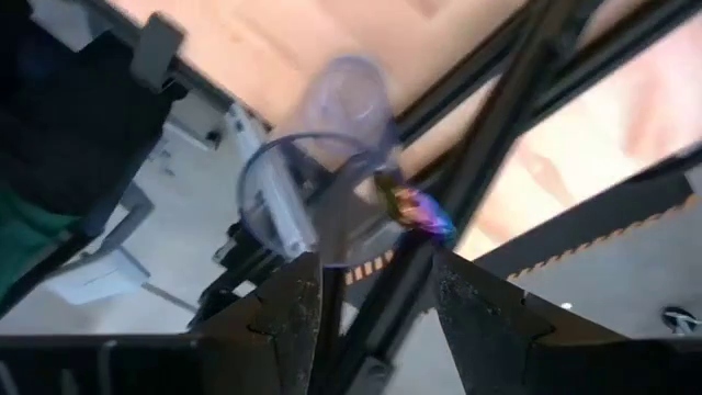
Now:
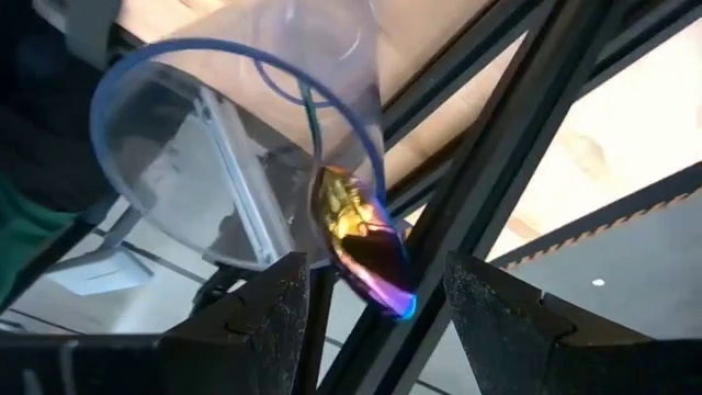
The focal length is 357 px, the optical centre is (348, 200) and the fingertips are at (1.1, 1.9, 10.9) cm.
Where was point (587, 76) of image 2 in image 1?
[531, 115]
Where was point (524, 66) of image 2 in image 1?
[491, 105]
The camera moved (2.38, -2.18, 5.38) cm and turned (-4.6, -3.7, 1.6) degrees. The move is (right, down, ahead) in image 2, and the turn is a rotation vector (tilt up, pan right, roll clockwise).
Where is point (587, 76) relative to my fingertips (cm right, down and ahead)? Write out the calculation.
Match in image 1: (531, 115)
Lens distortion: small
With the camera's turn undone = (531, 115) rotated by (4.6, 3.7, -1.6) degrees = (563, 74)
Parallax in x = 563 - 587 = -24 px
Pixels from centre = 563 - 348 = 215 px
Depth = (focal length * move right - pixels from centre * move ahead) / parallax = (357 * 2.38 - 215 * 5.38) / (-24) = (849.66 - 1156.7) / (-24) = -307.04 / (-24) = 12.8 cm
Right of the camera = (x - centre x) * depth / focal length = (587 - 348) * 12.8 / 357 = 8.6 cm
Down from the camera = (y - centre y) * depth / focal length = (76 - 200) * 12.8 / 357 = -4.4 cm
From the fingertips = (right, down, depth) - fingertips = (8.6, -4.4, 12.8) - (1.1, 1.9, 10.9) = (7.5, -6.3, 1.9) cm
Would closing now pinch that exact spot? no
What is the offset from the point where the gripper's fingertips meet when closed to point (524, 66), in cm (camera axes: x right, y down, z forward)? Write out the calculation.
Match in image 1: (491, 105)
Lens distortion: small
With the camera's turn undone = (491, 105) rotated by (4.6, 3.7, -1.6) degrees = (519, 66)
Parallax in x = 519 - 524 = -5 px, too small to triangulate
Depth by eye: about 12.8 cm
Right of the camera = (x - centre x) * depth / focal length = (524 - 348) * 12.8 / 357 = 6.3 cm
Down from the camera = (y - centre y) * depth / focal length = (66 - 200) * 12.8 / 357 = -4.8 cm
From the fingertips = (right, down, depth) - fingertips = (6.3, -4.8, 12.8) - (1.1, 1.9, 10.9) = (5.2, -6.7, 1.9) cm
Would closing now pinch that exact spot? no
